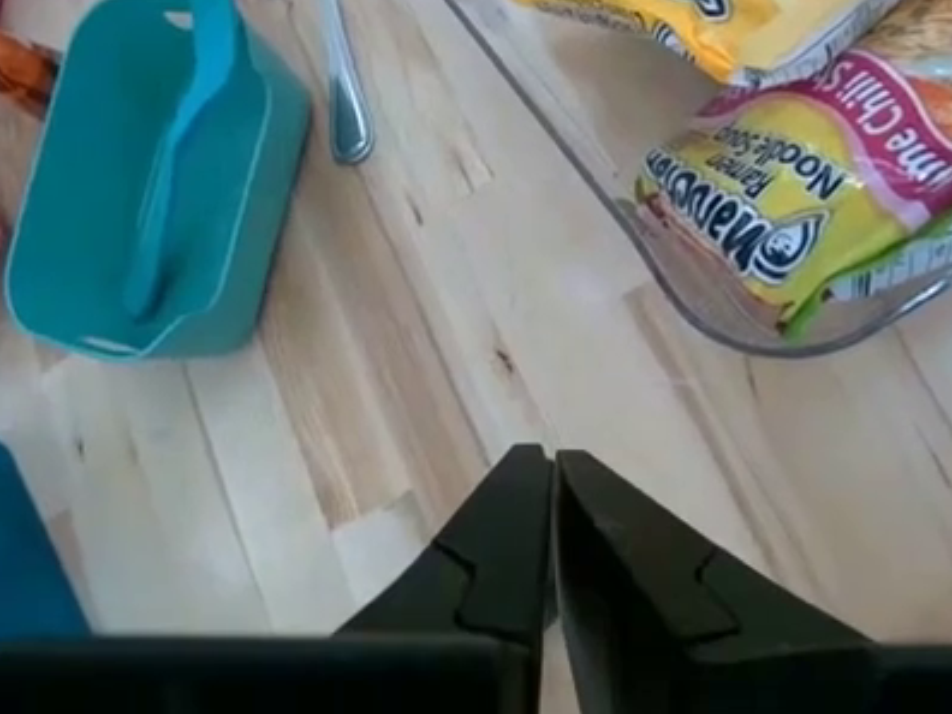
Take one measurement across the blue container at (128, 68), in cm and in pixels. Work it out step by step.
Actual span ≈ 11.3 cm
Opposite edges: (42, 146), (285, 212)
Span in pixels = √((285 − 42)² + (212 − 146)²) = 252 px
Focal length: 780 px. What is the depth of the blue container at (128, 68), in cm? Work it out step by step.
Distance from the camera = focal length × actual span ÷ span in pixels = 780 × 11.3 ÷ 252 = 35.0 cm
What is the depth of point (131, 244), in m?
0.389
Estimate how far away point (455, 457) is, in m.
0.313
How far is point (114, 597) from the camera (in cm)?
37.2
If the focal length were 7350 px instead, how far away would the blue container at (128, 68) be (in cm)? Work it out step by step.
Distance from the camera = focal length × actual span ÷ span in pixels = 7350 × 11.3 ÷ 252 = 329.6 cm
